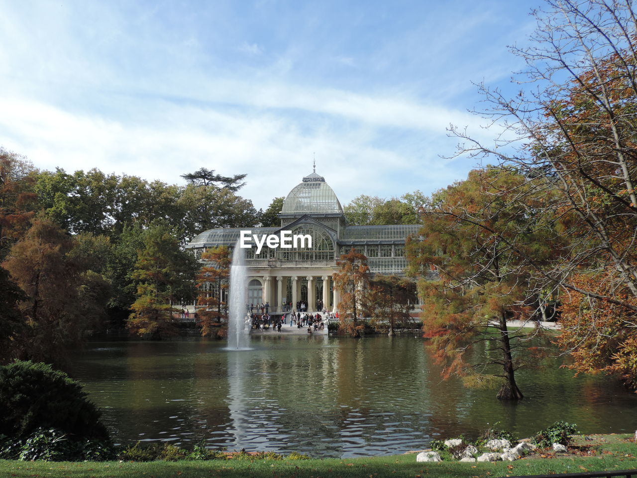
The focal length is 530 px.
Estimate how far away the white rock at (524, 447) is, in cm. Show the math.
Edge pixels: (517, 444), (534, 450)
Real size ≈ 34.0 cm
Apparent size = √((534 - 517)² + (450 - 444)²) = 18 px
Distance from the camera = focal length · real size / apparent size = 530 · 34.0 / 18 = 1001.1 cm
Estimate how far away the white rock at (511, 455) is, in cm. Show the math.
Edge pixels: (500, 456), (520, 454)
Real size ≈ 35.5 cm
Apparent size = √((520 - 500)² + (456 - 454)²) = 20 px
Distance from the camera = focal length · real size / apparent size = 530 · 35.5 / 20 = 940.8 cm
